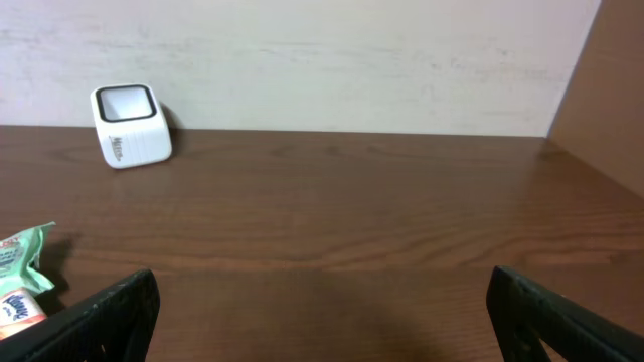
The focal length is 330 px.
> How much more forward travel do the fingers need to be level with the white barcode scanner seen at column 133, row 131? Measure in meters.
Approximately 0.352 meters
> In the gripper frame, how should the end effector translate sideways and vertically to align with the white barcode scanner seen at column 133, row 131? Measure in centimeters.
Left by 25.3 centimeters, down by 5.1 centimeters
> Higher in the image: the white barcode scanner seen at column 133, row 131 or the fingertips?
The white barcode scanner seen at column 133, row 131
